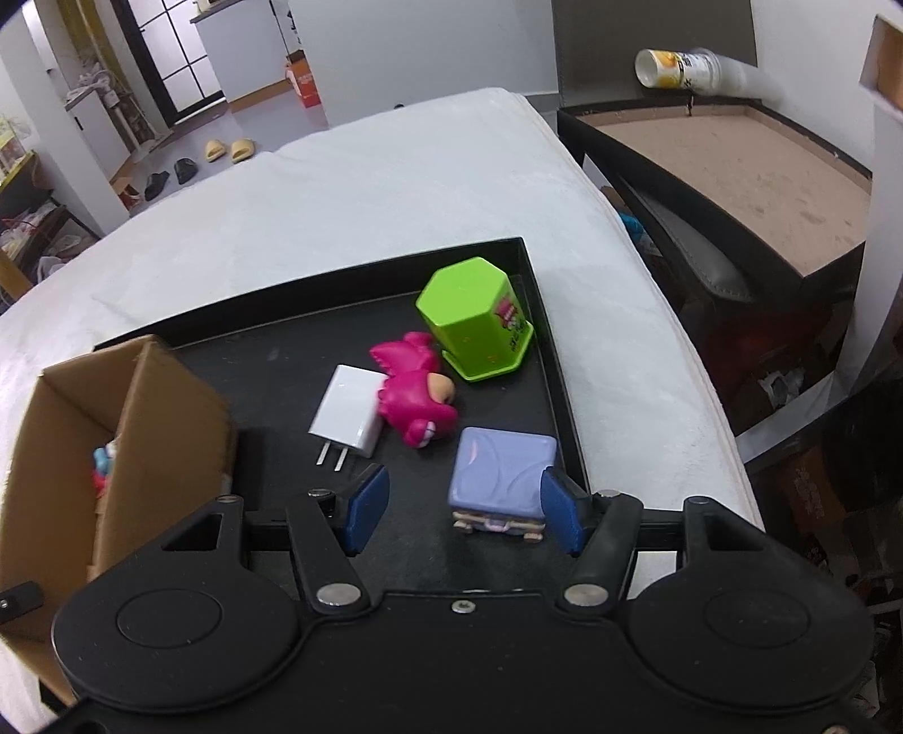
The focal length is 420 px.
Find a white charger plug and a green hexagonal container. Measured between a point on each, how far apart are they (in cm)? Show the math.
White charger plug: at (347, 418), depth ≈ 22.8 cm
Green hexagonal container: at (474, 318), depth ≈ 21.0 cm
Gap across the image ≈ 8.7 cm
Depth gap = 22.8 − 21.0 = 1.8 cm
Distance = √(gap across the image² + depth gap²) = √(8.7² + 1.8²) = 8.9 cm
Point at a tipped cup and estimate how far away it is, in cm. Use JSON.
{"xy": [677, 70], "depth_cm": 42.9}
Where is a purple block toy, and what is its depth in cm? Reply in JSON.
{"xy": [500, 480], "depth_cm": 17.7}
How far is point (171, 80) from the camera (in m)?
1.928
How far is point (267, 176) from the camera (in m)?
0.449
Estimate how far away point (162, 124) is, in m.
2.129
